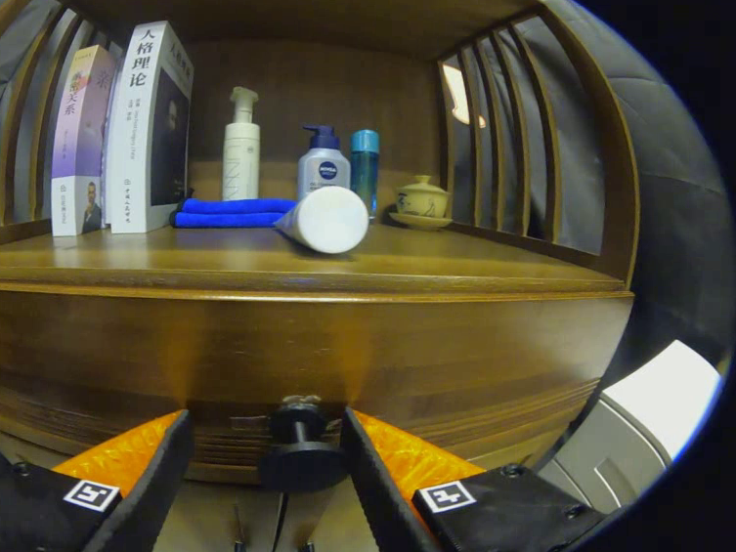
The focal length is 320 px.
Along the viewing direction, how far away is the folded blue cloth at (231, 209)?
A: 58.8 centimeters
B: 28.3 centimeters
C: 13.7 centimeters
B
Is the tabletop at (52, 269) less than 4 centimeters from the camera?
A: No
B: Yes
A
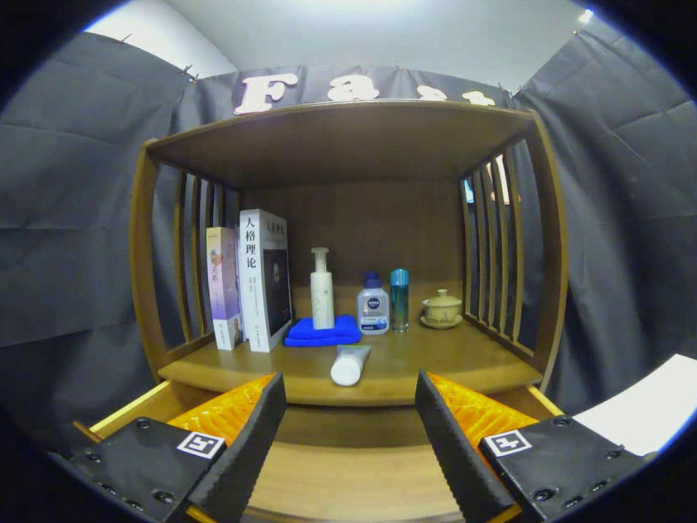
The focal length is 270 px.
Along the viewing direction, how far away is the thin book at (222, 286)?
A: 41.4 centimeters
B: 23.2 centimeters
A
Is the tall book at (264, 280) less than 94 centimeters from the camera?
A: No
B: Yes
B
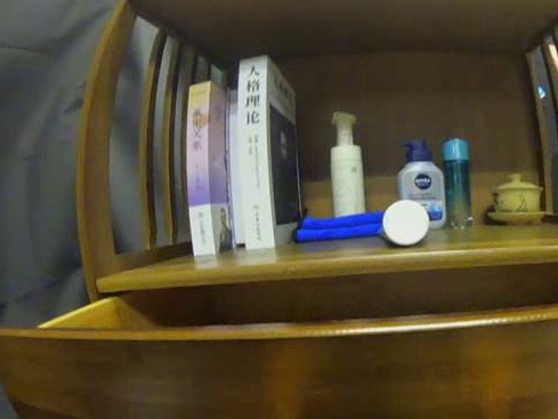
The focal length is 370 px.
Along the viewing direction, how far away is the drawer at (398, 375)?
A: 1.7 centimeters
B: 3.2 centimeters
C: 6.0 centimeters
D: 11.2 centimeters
D
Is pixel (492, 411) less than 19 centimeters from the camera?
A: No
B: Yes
B
